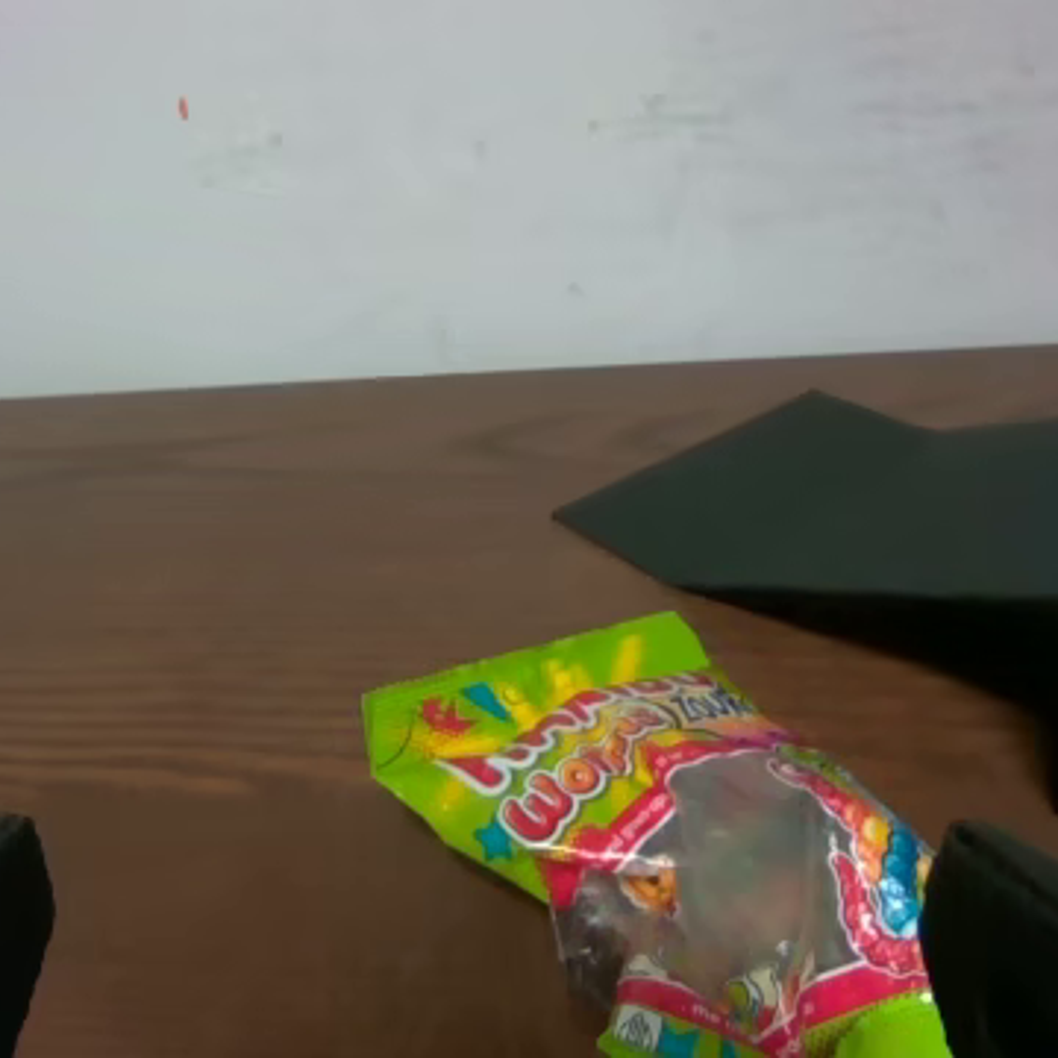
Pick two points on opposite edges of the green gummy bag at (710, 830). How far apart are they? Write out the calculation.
Real span ≈ 9.1 cm
Opposite edges: (559, 956), (808, 750)
Apparent span = √((808 - 559)² + (956 - 750)²) = 323 px
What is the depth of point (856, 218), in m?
0.567
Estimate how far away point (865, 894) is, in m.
0.238
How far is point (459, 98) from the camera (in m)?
0.543
